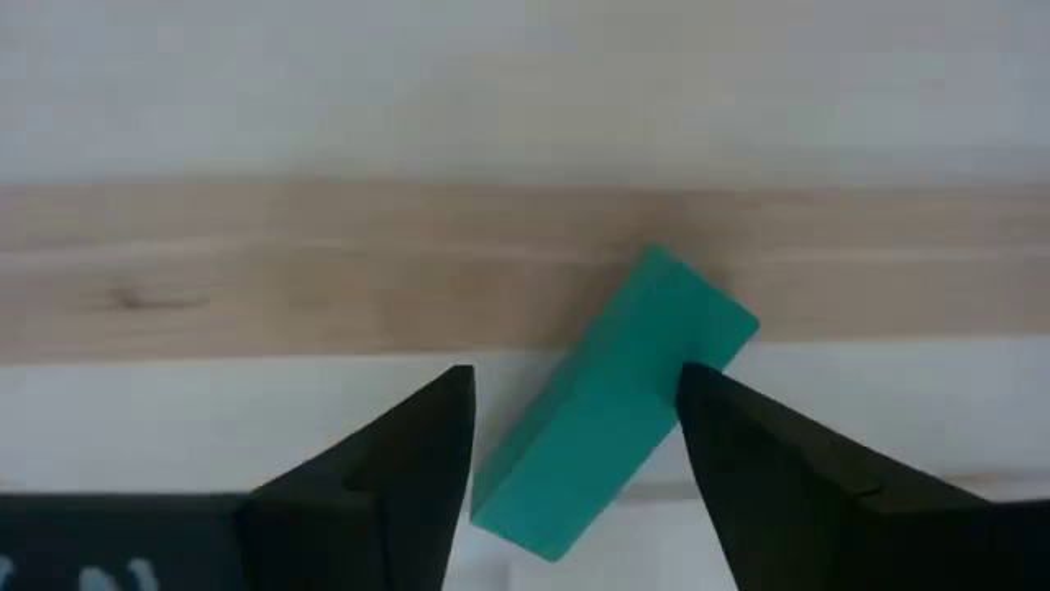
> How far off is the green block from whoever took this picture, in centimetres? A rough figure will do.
It's 11 cm away.
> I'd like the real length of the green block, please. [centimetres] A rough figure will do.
7 cm, roughly.
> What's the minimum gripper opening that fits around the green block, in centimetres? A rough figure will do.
Best guess: 3 cm.
